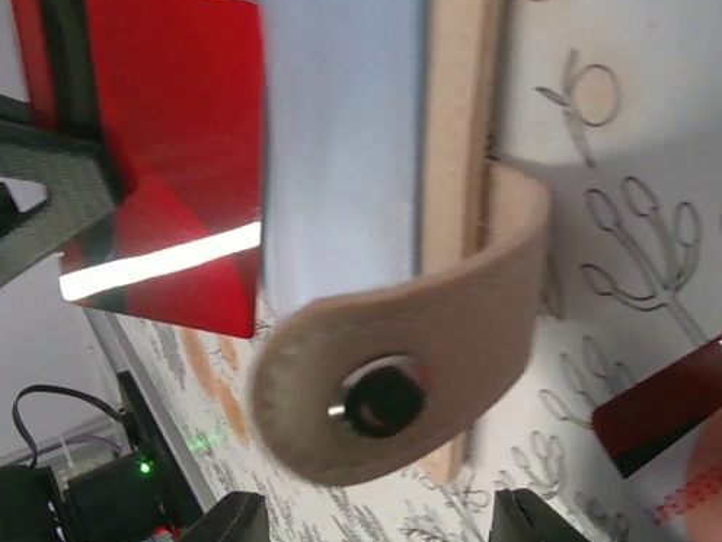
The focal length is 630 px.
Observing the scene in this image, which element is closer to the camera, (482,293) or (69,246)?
(482,293)

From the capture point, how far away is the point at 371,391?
2.55 inches

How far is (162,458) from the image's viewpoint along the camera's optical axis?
0.438 meters

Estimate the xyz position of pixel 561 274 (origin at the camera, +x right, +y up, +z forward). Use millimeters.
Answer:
(27, -1, 84)

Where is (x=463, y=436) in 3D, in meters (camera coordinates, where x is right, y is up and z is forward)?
(0.019, -0.031, 0.114)

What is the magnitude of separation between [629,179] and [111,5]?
4.28 inches

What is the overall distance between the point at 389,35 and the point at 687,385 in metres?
0.067

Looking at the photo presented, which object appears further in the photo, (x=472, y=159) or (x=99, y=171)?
(x=99, y=171)

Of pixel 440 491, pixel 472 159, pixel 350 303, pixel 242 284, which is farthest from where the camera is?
pixel 242 284

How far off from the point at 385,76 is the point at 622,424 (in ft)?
0.214

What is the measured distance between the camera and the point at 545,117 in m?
0.079

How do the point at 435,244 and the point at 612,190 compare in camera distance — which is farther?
the point at 435,244

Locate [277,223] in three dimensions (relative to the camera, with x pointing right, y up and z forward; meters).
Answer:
(-0.021, 0.012, 0.161)

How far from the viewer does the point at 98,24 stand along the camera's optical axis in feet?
0.431

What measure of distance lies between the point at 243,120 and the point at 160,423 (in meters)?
0.364

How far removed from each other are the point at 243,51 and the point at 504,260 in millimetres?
85

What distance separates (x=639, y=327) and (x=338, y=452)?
40mm

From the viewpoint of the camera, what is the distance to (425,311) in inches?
2.58

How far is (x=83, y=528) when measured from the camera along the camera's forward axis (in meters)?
0.407

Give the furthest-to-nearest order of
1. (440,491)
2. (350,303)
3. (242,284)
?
(242,284) > (440,491) > (350,303)

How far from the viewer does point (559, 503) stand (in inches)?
3.84

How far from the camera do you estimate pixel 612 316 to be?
78 millimetres

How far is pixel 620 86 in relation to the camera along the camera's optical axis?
0.069 meters
